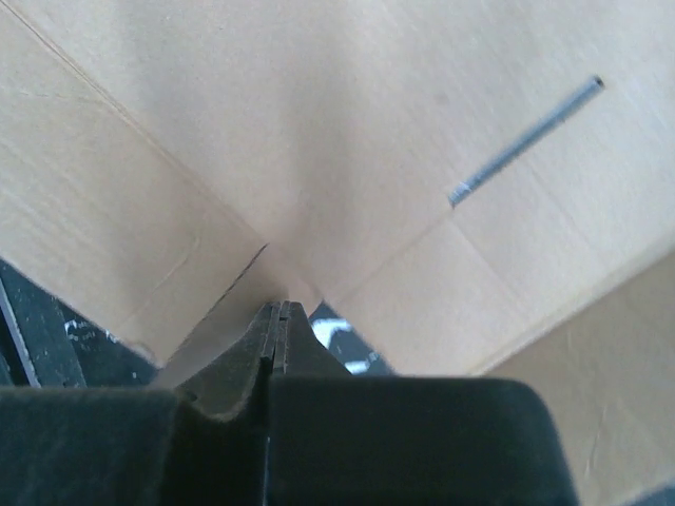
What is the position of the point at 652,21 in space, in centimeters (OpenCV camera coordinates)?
(9.6, -7.1, 14.7)

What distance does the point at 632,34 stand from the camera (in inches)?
5.83

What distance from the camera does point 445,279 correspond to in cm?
17.6

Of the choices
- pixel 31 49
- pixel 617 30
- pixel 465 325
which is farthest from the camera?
pixel 465 325

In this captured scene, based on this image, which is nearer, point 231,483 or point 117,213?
point 231,483

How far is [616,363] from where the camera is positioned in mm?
166

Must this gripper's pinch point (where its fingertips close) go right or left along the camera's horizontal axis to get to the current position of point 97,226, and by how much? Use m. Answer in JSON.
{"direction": "left", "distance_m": 0.057}

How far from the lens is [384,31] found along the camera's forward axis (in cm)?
14.8

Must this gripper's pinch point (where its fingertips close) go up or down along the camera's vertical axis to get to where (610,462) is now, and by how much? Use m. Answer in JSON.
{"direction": "down", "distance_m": 0.050}

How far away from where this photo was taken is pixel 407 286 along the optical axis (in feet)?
0.582

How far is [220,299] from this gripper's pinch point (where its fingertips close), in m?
0.023

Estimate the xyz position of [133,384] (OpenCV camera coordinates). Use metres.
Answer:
(-0.091, 0.059, 0.197)

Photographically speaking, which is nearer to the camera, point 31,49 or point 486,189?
point 31,49

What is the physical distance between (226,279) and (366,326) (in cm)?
6.0

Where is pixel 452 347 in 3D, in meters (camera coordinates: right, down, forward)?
(0.046, 0.038, 0.186)

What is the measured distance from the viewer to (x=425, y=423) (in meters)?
0.032

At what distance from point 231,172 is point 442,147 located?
72 mm

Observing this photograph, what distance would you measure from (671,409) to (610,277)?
0.155 feet

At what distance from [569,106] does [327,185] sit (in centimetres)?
8.3

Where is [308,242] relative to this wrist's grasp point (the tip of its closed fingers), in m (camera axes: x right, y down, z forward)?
(0.008, -0.023, 0.019)

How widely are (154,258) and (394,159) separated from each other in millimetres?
88

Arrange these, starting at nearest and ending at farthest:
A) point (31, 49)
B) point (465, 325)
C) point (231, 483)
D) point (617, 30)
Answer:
point (231, 483) < point (31, 49) < point (617, 30) < point (465, 325)

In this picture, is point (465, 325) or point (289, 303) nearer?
point (289, 303)

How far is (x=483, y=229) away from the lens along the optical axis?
170 millimetres

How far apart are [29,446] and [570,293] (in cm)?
18.3

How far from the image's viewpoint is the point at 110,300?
142mm

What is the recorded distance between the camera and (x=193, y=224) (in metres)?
0.149
